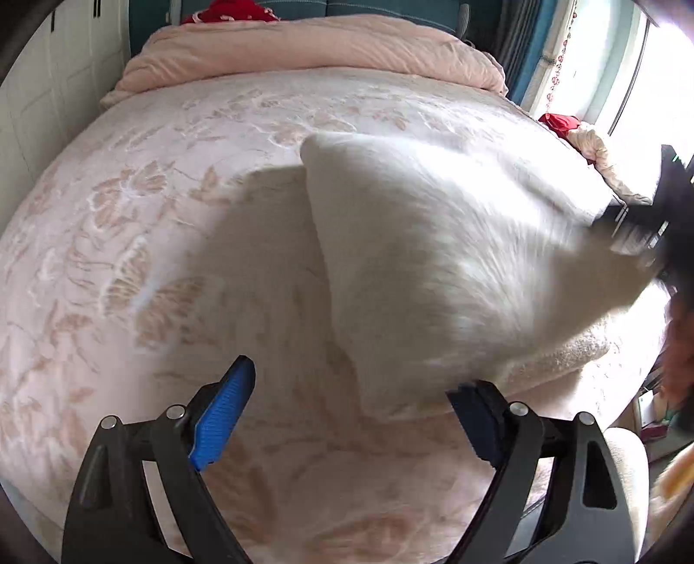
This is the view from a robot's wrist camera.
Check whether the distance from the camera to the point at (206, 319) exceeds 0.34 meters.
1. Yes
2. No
2.

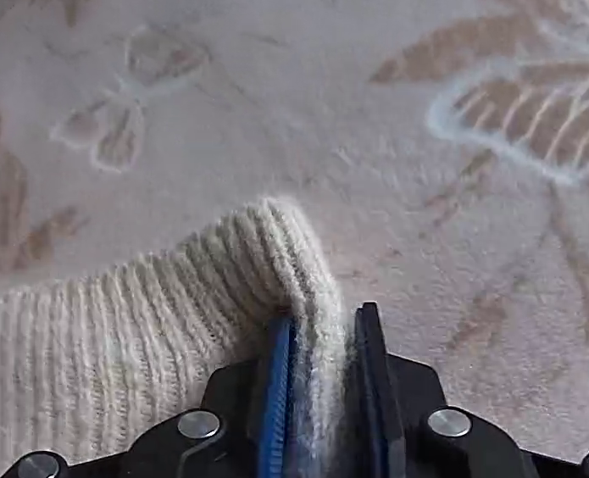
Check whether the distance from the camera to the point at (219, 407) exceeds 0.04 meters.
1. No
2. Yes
2.

